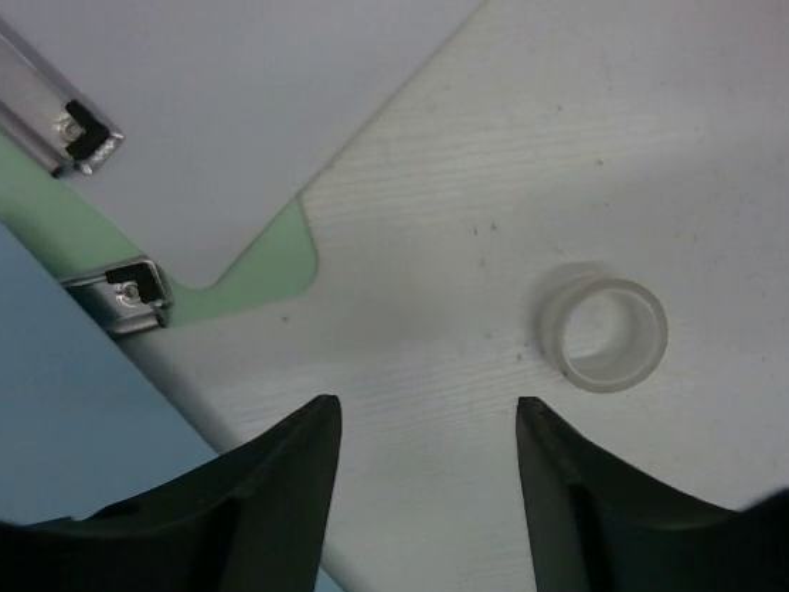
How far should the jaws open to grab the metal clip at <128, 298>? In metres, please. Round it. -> About 0.03 m, judging by the image.
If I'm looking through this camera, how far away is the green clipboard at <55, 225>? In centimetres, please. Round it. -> I'd estimate 21 cm.
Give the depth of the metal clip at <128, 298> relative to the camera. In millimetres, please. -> I'd say 217 mm.
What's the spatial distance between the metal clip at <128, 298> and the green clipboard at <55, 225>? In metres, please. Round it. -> I get 0.04 m.
